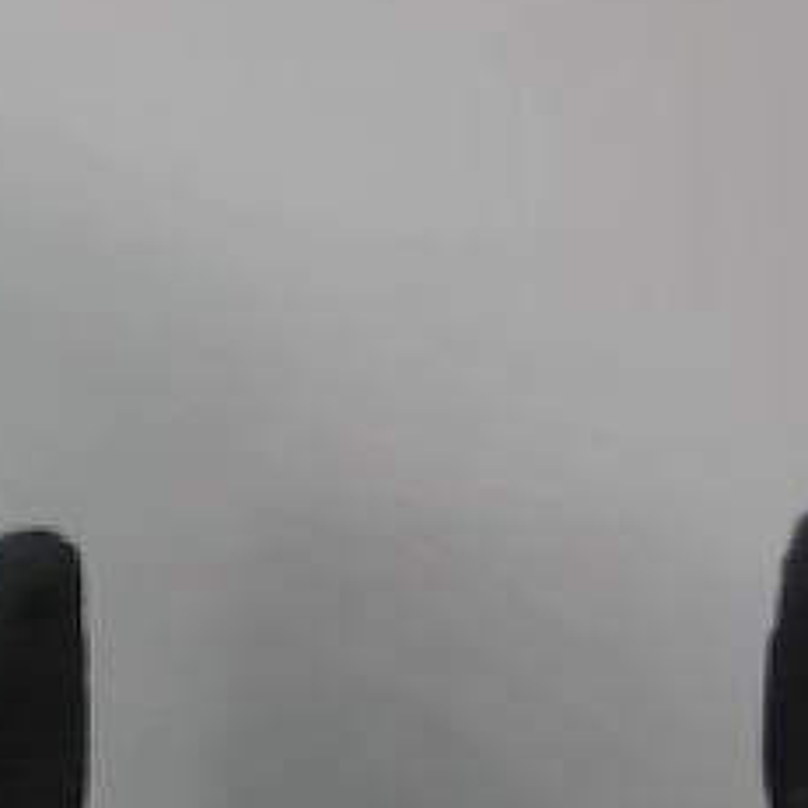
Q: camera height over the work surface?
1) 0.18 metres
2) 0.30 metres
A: 2)
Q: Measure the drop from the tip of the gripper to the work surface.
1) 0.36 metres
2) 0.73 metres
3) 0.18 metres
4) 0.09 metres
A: 3)
